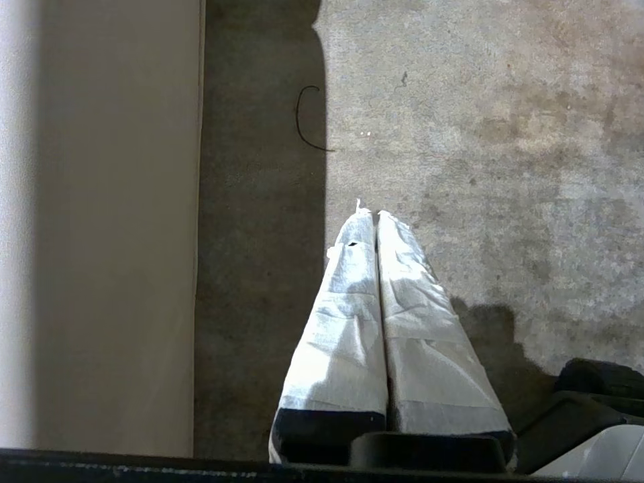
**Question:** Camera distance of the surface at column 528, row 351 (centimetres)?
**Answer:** 58.2 cm

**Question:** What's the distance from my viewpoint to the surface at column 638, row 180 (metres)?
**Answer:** 0.578 m

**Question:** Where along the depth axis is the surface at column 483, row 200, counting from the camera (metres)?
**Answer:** 0.585 m

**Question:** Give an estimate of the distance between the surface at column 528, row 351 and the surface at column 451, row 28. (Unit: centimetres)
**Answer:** 45.5 cm

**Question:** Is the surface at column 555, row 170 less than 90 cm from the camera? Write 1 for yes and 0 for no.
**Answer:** 1

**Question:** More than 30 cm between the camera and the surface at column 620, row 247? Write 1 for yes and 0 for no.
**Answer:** 1

